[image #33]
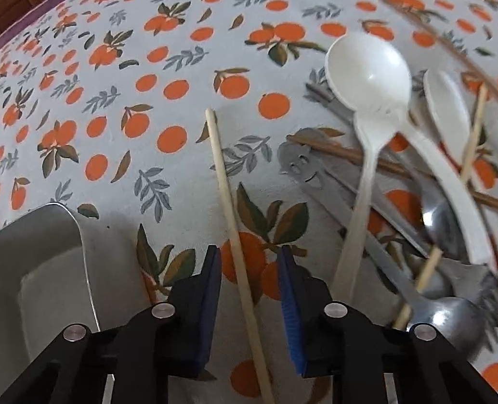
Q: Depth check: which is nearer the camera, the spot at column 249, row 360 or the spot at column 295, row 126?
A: spot at column 249, row 360
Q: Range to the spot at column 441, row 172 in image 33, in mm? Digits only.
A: 127
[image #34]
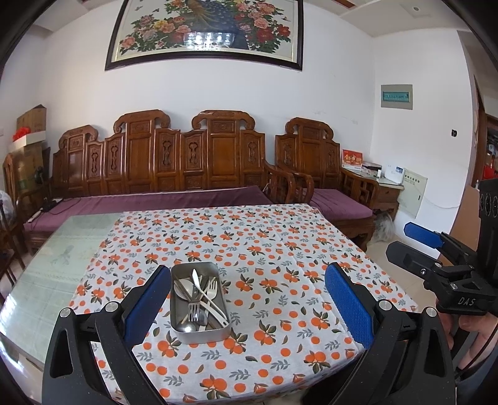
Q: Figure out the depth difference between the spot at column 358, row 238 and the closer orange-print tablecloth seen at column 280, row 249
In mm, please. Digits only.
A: 743
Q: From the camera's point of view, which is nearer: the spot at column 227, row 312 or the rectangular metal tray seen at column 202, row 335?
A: rectangular metal tray seen at column 202, row 335
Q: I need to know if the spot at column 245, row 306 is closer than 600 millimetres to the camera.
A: yes
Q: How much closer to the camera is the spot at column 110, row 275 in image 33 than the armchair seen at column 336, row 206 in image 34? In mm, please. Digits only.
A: 1165
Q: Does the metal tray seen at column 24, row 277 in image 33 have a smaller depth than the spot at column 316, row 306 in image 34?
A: yes
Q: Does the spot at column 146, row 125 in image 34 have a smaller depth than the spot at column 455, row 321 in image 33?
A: no
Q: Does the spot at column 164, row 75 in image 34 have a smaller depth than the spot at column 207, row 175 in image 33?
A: no
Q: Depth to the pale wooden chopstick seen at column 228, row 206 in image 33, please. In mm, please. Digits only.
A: 165
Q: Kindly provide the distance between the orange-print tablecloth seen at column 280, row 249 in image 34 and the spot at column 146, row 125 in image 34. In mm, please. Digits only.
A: 1424
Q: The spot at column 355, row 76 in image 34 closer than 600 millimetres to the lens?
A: no
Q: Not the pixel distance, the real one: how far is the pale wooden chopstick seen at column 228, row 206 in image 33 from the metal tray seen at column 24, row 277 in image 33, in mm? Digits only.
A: 162
